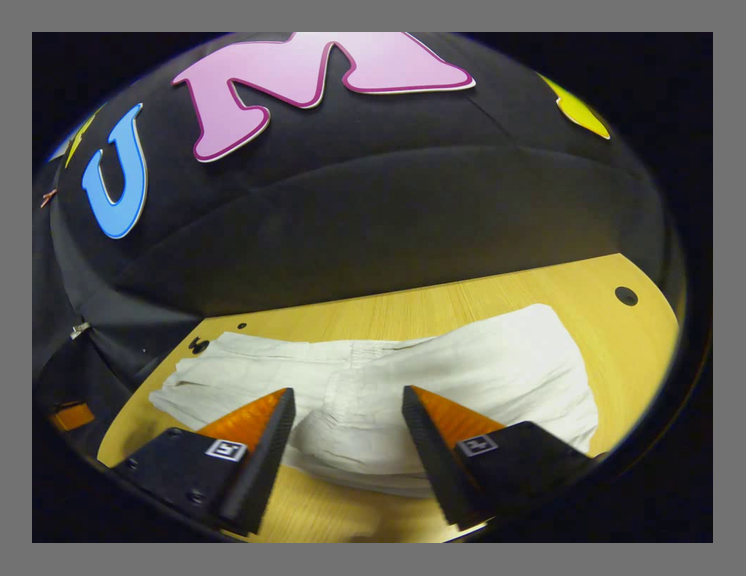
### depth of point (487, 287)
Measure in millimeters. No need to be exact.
340 millimetres.

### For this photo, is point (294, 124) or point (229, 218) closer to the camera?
Point (294, 124).

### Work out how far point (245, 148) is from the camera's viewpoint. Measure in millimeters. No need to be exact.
200 millimetres.

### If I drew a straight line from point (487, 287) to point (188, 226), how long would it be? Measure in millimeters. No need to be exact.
512 millimetres.

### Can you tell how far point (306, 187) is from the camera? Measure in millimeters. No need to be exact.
252 millimetres.

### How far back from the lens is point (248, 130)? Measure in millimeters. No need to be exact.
179 millimetres.

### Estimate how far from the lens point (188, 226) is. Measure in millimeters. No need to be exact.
275 millimetres.

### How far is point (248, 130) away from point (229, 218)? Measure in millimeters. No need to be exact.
156 millimetres.

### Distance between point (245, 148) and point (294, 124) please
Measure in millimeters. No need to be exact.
72 millimetres.

